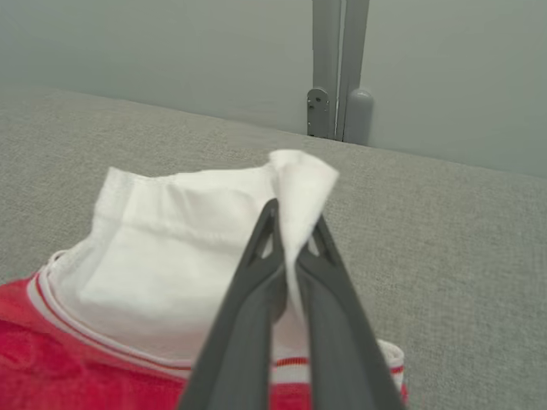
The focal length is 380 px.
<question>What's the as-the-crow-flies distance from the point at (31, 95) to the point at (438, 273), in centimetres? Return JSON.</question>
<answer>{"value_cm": 42.4}</answer>
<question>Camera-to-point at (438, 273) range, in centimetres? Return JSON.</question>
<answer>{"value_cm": 23.1}</answer>
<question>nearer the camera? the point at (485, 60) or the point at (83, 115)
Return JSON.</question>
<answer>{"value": "point at (83, 115)"}</answer>
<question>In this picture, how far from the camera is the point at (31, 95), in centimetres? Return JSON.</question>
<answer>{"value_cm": 39.3}</answer>
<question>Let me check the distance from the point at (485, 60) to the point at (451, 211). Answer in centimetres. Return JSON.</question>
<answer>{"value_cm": 31.3}</answer>
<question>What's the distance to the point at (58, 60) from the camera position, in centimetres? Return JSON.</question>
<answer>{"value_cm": 74.3}</answer>
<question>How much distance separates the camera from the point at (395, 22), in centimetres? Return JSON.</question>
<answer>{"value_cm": 47.6}</answer>
